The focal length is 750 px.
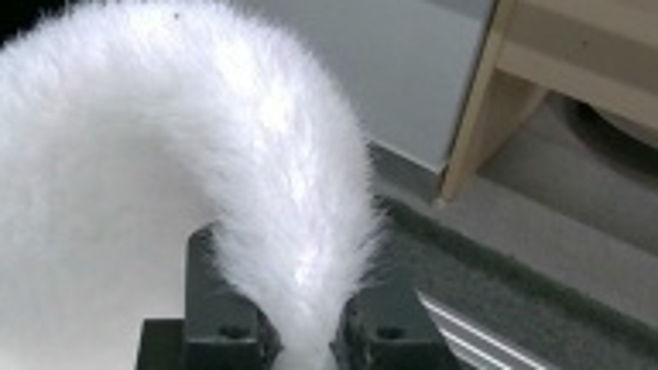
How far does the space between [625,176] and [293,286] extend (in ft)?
5.828

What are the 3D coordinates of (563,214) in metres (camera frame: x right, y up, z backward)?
(0.473, -0.063, -1.614)

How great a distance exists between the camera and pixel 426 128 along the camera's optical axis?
5.034 feet

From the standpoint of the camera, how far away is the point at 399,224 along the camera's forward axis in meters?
1.526

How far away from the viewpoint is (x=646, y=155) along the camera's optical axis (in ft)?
5.976

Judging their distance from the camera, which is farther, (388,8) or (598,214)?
(598,214)

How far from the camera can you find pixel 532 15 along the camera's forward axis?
1345 mm

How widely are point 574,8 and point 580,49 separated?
2.79 inches

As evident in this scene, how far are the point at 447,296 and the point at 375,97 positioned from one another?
43.4cm

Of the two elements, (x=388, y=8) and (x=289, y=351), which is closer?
(x=289, y=351)

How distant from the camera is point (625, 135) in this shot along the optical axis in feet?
6.166

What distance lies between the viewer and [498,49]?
1.406 metres

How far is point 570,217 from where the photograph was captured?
1610 mm

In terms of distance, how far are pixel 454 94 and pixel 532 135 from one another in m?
0.441

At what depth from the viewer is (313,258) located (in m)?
0.095

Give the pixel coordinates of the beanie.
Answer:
(77,217)

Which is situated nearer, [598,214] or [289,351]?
[289,351]

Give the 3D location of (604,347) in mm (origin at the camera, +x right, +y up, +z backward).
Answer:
(468, -283, -1347)
